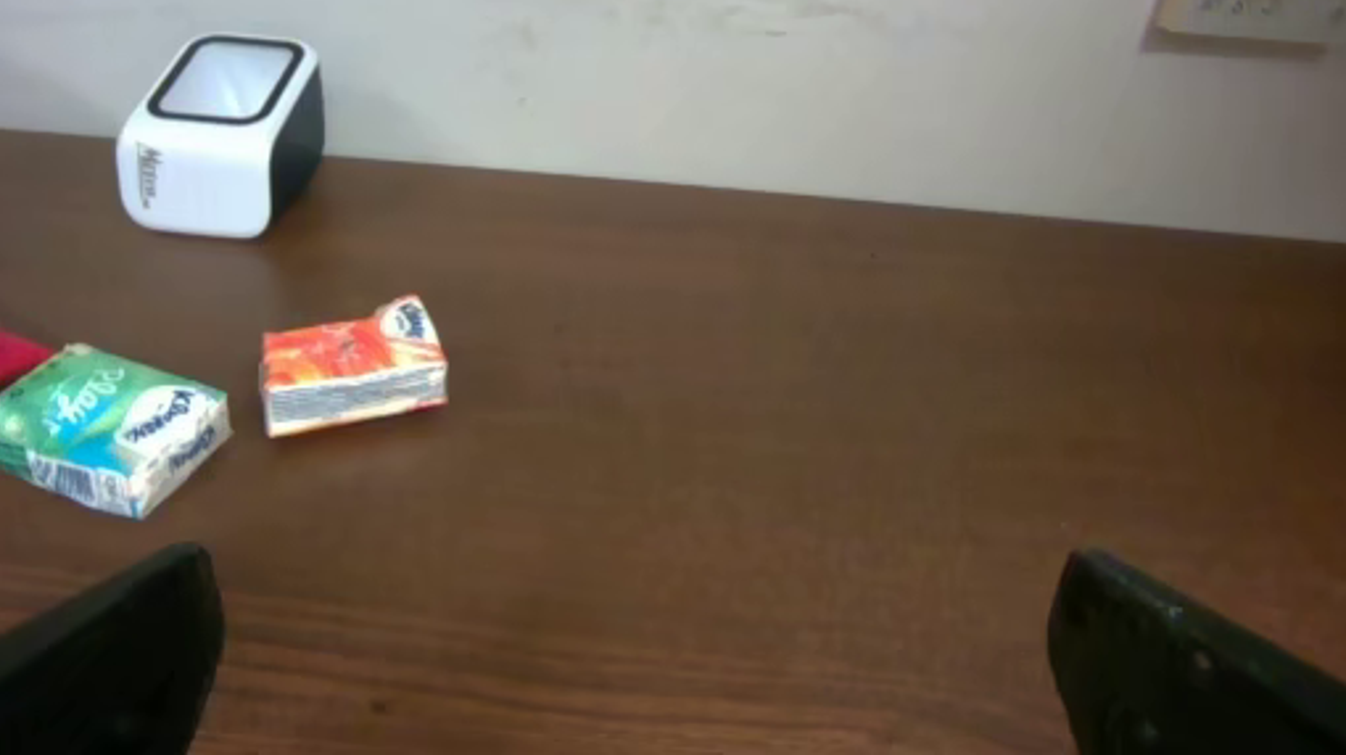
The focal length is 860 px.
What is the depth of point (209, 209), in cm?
49.5
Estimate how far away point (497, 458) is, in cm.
36.0
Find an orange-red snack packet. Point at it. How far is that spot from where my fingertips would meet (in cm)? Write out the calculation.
Where the fingertips would meet: at (629, 591), depth ≈ 9.5 cm
Orange-red snack packet: at (354, 370), depth ≈ 35.7 cm
Ahead = object depth - fingertip depth = 35.7 - 9.5 = 26.2 cm
Right of the fingertips ≈ -11.5 cm
Down from the fingertips ≈ 0.4 cm
Total distance = sqrt(ahead^2 + right^2 + down^2) = sqrt(26.2^2 + (-11.5)^2 + 0.4^2) = 28.6 cm
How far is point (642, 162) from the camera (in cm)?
63.1
